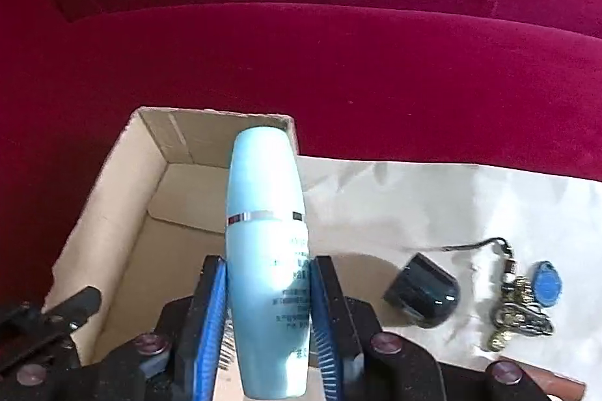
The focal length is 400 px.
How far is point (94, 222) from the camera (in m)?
0.238
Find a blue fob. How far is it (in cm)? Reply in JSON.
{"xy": [547, 290], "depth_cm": 21.8}
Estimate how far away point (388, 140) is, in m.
0.309
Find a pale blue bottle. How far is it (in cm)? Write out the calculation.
Pixel: (267, 234)
Endpoints: (226, 266), (309, 260)
Size in the image = sqrt((309 - 226)^2 + (266 - 260)^2) = 83 px
Real size: about 2.4 cm
Distance from the camera = focal length * real size / size in the image = 400 * 2.4 / 83 = 11.6 cm
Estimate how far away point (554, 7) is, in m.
0.362
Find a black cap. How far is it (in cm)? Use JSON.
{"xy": [426, 290], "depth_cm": 21.1}
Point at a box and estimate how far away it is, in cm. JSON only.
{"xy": [120, 228], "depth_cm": 26.6}
